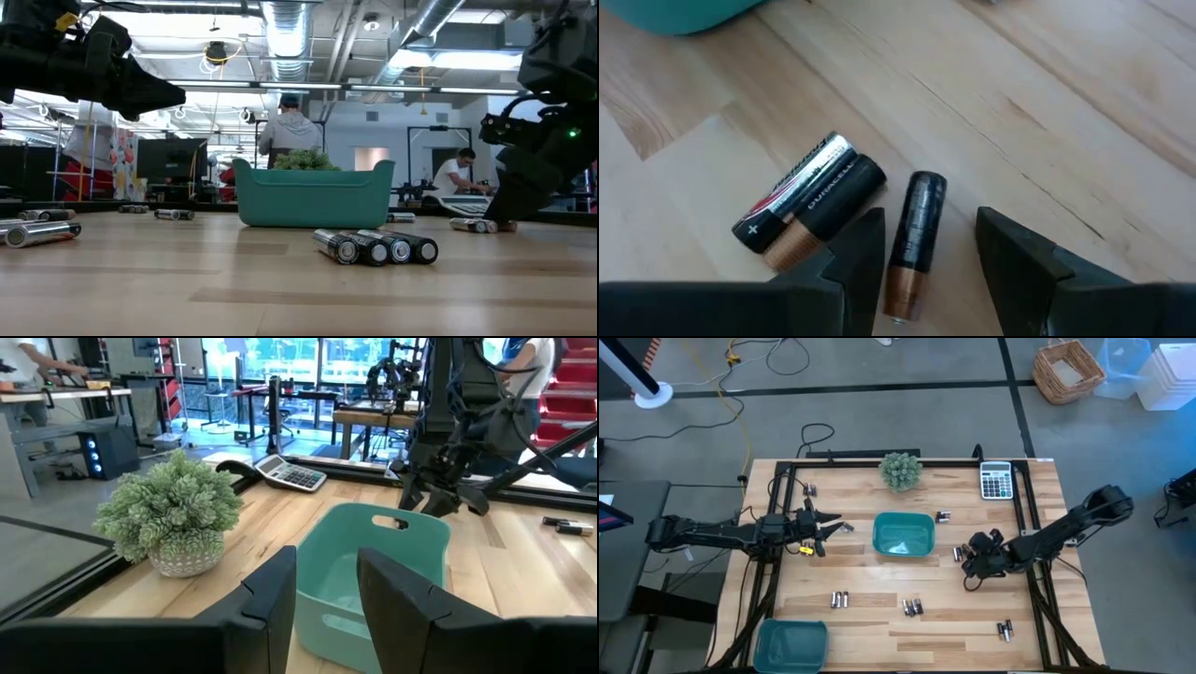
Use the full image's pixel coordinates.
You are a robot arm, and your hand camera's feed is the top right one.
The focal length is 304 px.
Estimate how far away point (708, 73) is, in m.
0.14
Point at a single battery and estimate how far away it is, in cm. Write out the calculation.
Pixel: (912, 244)
Edge pixels: (894, 242), (933, 252)
Size in pixels = √((933 − 894)² + (252 − 242)²) = 40 px
Actual size ≈ 1.4 cm
Distance from the camera = focal length × actual size ÷ size in pixels = 304 × 1.4 ÷ 40 = 10.6 cm
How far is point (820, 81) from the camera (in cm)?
13.4
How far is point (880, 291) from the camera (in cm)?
10.2
